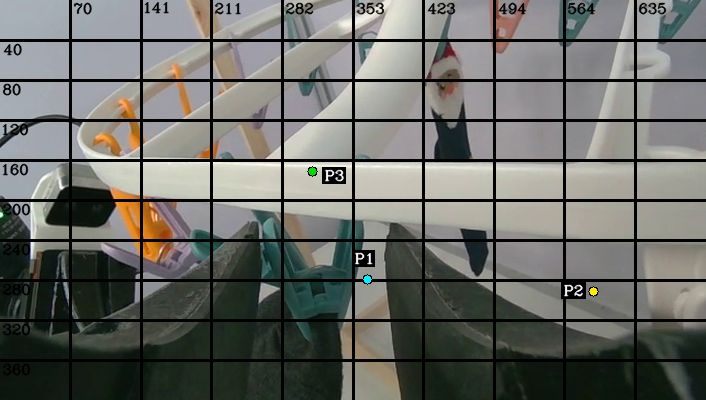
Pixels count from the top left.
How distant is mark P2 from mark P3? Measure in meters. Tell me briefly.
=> roughly 0.660 m
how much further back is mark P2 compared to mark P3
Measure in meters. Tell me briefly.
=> Approximately 0.545 m.
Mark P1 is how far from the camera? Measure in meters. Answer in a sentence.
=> I'd say 0.875 m.
